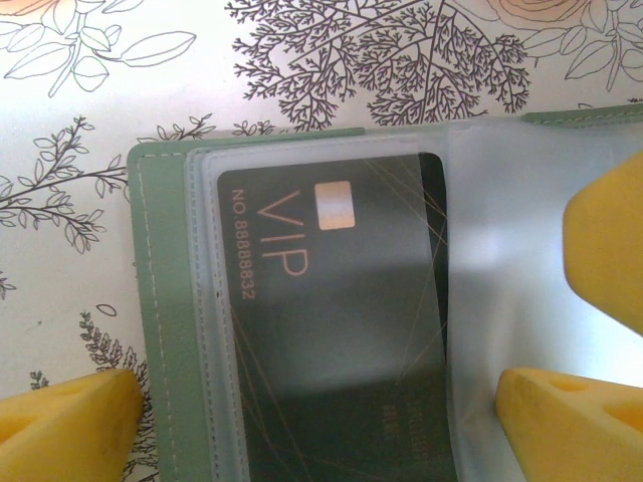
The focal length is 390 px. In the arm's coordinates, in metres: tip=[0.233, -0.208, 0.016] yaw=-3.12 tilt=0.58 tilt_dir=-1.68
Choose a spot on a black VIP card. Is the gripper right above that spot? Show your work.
Black VIP card: pixel (332, 245)
Going straight down, the gripper lands at: (332, 384)
Error right in the picture ≈ 0.000 m
Error up in the picture ≈ 0.032 m
Picture right, in the arm's axes = (cos(yaw), sin(yaw)) = (cos(-3.12), sin(-3.12)) = (-1.000, -0.022)
Picture up, in the arm's axes = (-sin(yaw), cos(yaw)) = (0.022, -1.000)
Move = error right · picture right + error up · picture up = 0.000 · (-1.000, -0.022) + 0.032 · (0.022, -1.000) = (0.001, -0.032) m
New position = tip + move = (0.233, -0.208) + (0.001, -0.032) = (0.234, -0.240) m
Distance to move = √(0.001² + (-0.032)²) = 0.032 m
Lined up (within 0.02 m)? 0.032 ≥ 0.02, so no
